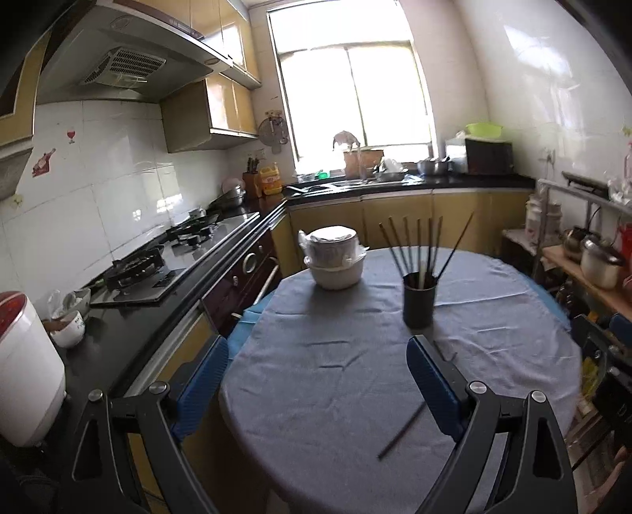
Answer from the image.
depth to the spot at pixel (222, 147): 1.6 m.
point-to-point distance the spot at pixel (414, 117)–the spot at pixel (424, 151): 0.3 m.
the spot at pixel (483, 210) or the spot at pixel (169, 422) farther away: The spot at pixel (483, 210).
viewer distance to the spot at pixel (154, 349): 0.3 m.
